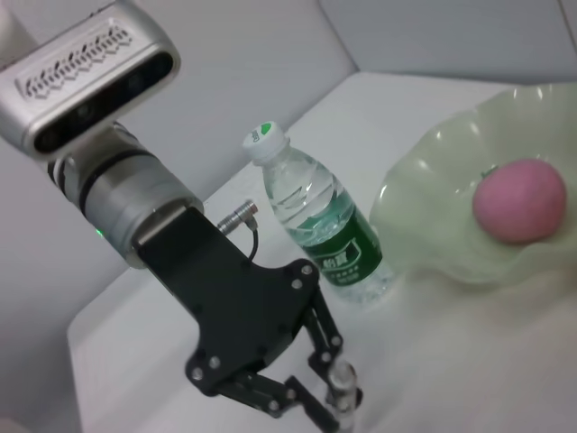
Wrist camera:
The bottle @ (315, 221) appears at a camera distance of 42.5 cm.
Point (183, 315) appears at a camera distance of 63.6 cm.
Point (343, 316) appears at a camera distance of 48.2 cm.
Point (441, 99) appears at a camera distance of 66.3 cm.
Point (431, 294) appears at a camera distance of 44.1 cm.
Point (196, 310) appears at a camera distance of 28.7 cm.
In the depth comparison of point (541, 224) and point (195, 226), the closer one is point (195, 226).
